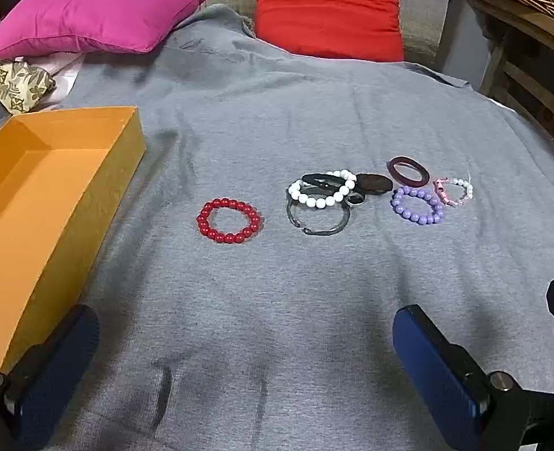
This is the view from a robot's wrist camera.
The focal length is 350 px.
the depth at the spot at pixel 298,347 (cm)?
24.8 centimetres

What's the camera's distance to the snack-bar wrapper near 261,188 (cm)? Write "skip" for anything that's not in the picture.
skip

